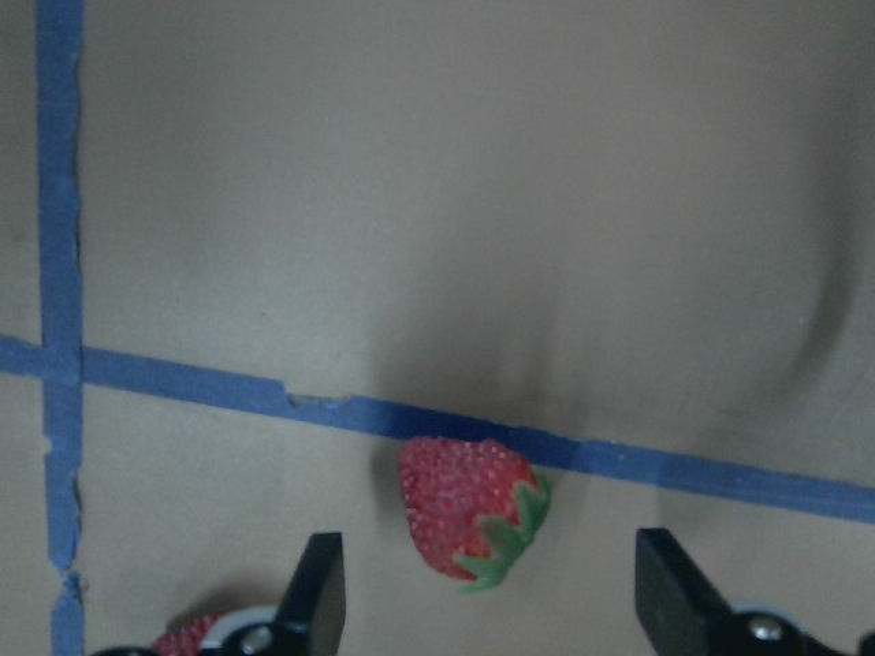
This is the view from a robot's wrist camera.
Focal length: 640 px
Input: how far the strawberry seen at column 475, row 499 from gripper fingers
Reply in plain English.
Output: The straight-line distance between the gripper tips and the strawberry seen at column 475, row 499 is 1.5 in.
